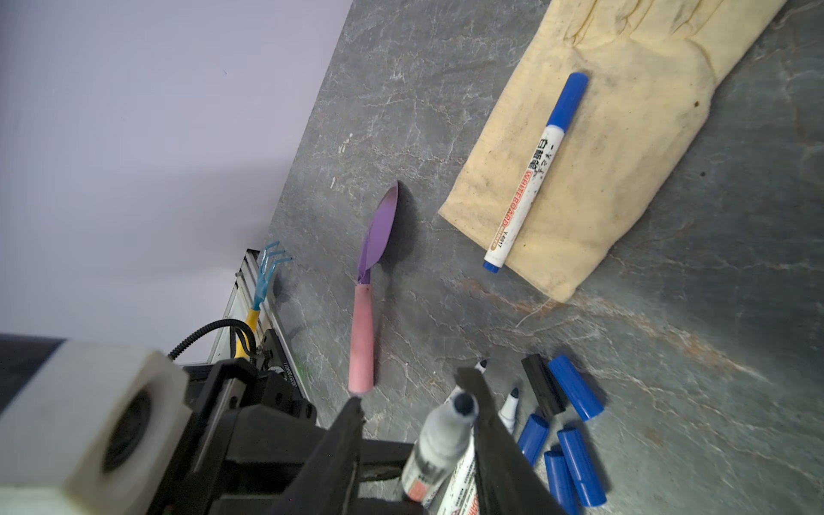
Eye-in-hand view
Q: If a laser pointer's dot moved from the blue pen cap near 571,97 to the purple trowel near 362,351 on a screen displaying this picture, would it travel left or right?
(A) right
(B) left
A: B
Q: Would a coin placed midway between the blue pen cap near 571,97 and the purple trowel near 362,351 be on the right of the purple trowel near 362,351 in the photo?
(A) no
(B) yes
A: B
